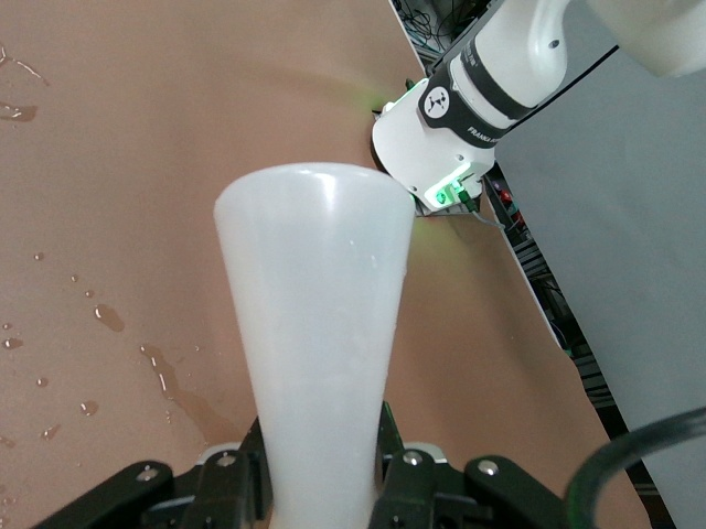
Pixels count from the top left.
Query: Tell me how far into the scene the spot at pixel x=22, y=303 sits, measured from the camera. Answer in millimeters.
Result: approx. 295 millimeters
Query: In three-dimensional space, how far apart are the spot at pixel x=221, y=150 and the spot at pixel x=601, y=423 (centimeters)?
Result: approx. 67.9 centimeters
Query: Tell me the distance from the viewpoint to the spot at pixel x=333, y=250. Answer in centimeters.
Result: approx. 12.9 centimeters
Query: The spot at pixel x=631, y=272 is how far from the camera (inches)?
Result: approx. 44.1 inches
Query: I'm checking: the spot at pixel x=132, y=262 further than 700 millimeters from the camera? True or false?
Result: false
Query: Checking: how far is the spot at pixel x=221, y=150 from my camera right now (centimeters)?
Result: approx. 45.4 centimeters
